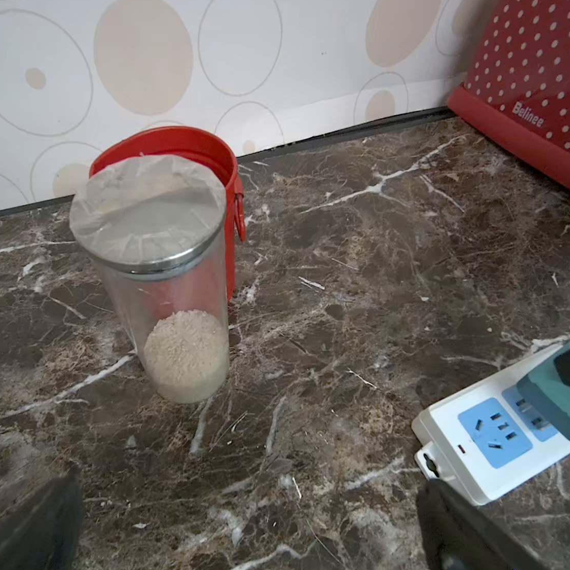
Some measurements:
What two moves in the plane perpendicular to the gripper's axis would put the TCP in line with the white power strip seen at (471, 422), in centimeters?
14.8 cm to the right; 8.1 cm down
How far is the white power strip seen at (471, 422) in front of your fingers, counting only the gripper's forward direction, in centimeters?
about 10.6 cm
